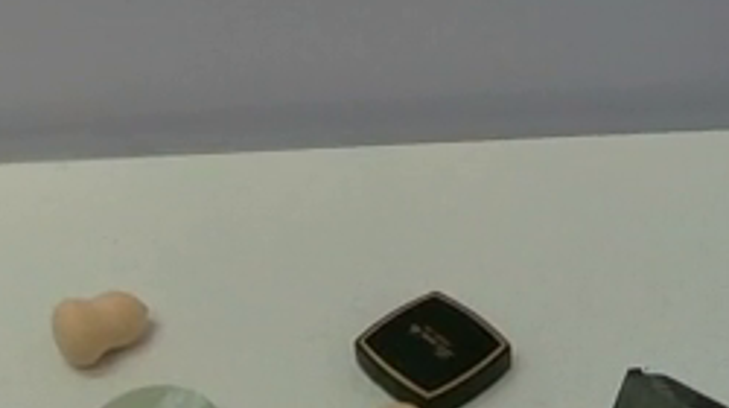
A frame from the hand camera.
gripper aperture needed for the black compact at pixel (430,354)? 67 mm
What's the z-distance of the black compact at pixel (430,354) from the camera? 620 mm
